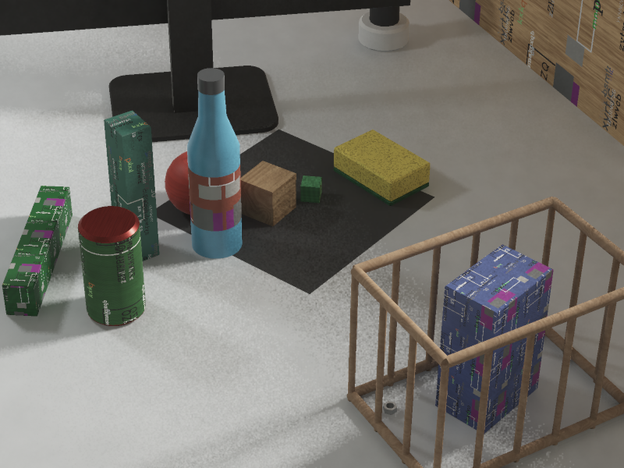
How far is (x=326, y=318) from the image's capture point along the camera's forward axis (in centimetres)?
161.6

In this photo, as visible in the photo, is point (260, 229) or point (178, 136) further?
point (178, 136)

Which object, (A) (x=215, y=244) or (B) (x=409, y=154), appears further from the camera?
(B) (x=409, y=154)

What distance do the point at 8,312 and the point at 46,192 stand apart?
0.186m

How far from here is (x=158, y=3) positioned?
1.880 meters

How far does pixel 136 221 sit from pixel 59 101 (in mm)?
494

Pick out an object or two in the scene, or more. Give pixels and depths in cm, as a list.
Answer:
- monitor (186,51): 189.8 cm
- cube (310,189): 178.7 cm

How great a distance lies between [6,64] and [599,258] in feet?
2.954

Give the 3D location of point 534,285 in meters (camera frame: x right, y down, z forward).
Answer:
(0.218, 0.050, 1.413)

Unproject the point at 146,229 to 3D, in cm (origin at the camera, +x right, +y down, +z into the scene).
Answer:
(-19.2, -0.5, 167.6)

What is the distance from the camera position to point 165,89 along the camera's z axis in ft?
6.564

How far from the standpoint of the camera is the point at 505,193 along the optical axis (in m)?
1.820

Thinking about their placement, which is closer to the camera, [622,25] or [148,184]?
[148,184]

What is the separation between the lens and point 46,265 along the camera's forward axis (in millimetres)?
1646

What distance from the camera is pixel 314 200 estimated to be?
70.69 inches

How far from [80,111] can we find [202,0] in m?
0.246

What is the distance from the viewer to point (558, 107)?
1991 mm

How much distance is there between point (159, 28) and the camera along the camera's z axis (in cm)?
216.5
